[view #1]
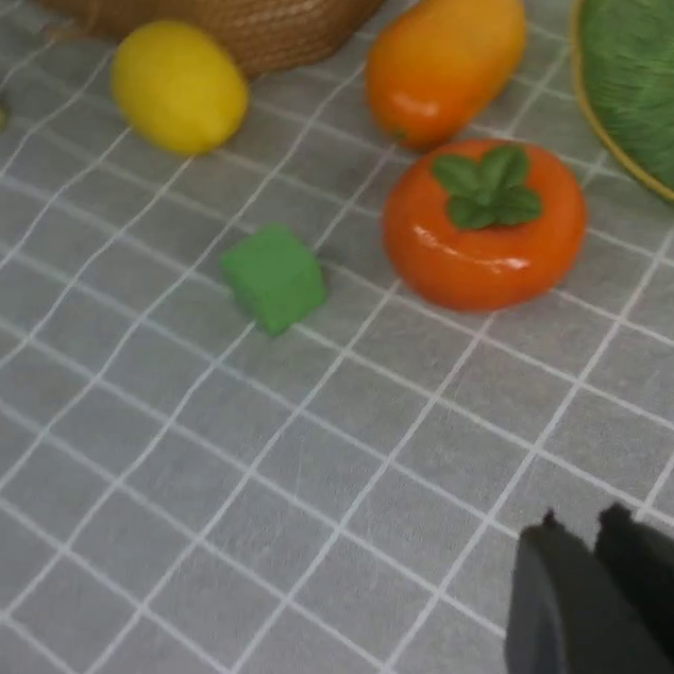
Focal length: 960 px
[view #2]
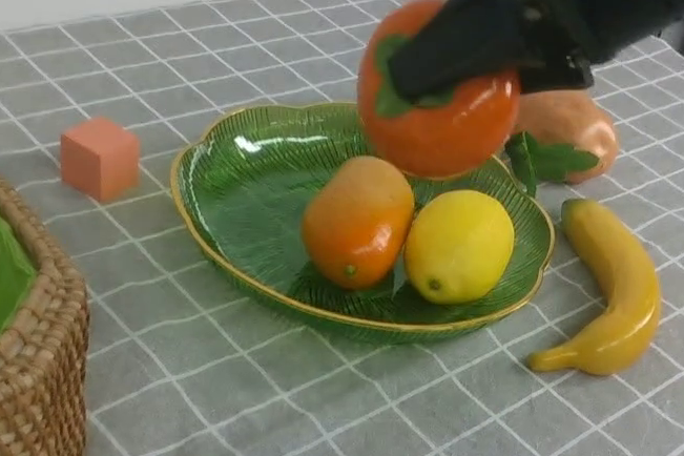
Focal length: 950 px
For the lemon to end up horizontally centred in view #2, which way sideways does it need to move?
Left
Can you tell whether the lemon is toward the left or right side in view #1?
Left
